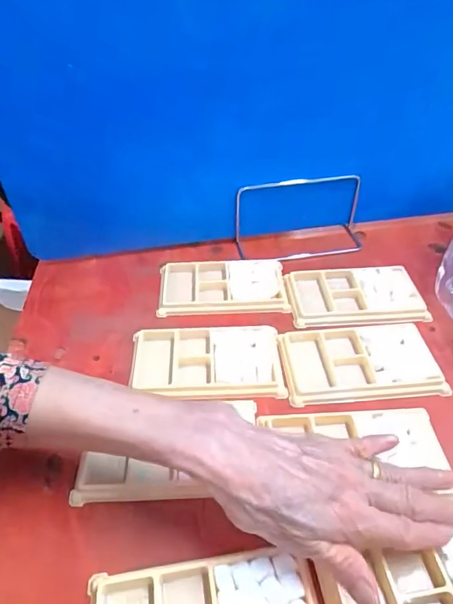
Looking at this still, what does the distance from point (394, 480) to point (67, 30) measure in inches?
14.27

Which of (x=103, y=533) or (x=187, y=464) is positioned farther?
(x=103, y=533)

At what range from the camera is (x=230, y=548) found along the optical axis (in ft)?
0.967

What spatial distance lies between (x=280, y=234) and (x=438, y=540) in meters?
0.371

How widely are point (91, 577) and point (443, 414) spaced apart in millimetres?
294

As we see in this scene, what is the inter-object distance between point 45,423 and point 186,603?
13.9 cm

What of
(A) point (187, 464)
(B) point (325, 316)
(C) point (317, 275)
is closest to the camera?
(A) point (187, 464)

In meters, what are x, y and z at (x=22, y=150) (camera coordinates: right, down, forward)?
(-0.200, -0.149, 0.428)

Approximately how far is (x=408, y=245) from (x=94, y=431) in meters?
0.453

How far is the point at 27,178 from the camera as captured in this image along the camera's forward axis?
457 millimetres

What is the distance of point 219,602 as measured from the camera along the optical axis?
0.269 metres

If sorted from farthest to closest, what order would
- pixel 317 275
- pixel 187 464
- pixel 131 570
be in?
pixel 317 275 → pixel 131 570 → pixel 187 464

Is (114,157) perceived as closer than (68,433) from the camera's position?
No

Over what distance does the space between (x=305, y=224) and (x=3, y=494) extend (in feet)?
1.403

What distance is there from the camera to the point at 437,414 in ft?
1.236

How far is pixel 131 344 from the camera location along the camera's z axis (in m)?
0.435

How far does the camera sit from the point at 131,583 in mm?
278

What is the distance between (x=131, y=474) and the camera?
1.046 feet

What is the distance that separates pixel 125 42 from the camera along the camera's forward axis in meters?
0.286

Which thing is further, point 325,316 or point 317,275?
point 317,275

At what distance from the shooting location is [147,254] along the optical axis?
54.2 cm

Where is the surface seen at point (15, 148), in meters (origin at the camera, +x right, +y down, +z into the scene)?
(-0.206, -0.151, 0.426)

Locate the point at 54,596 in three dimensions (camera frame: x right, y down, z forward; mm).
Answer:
(-107, 182, 279)
